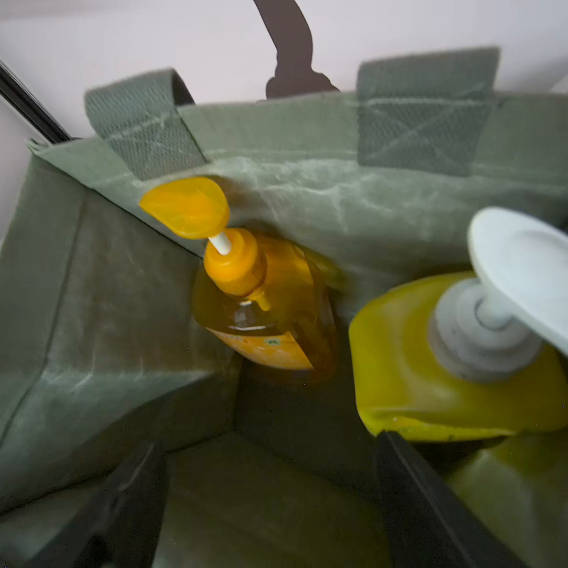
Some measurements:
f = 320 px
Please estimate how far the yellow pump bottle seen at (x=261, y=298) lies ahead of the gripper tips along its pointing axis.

The approach-axis offset between the TCP and the yellow pump bottle seen at (x=261, y=298) is 11.6 centimetres.

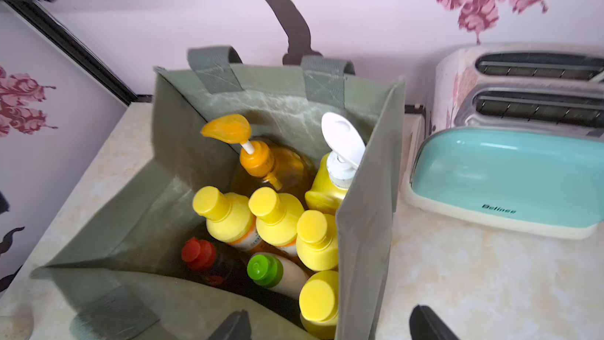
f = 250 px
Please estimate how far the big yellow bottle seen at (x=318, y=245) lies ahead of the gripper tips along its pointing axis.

The approach-axis offset between the TCP and the big yellow bottle seen at (x=318, y=245) is 11.2 centimetres.

